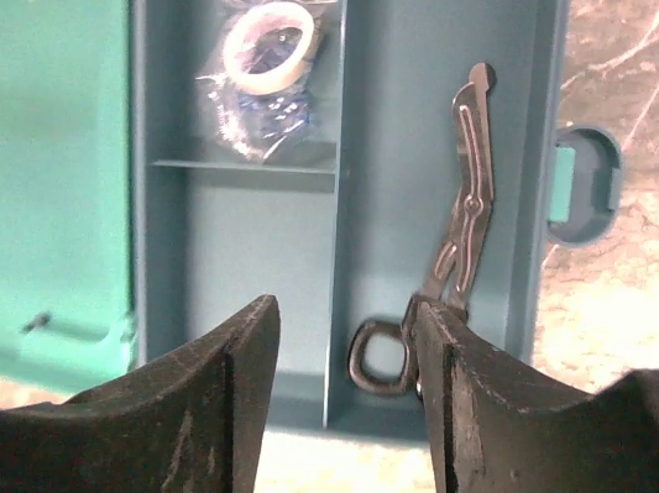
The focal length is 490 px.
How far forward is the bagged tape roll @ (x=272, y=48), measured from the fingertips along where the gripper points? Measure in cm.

9.4 centimeters

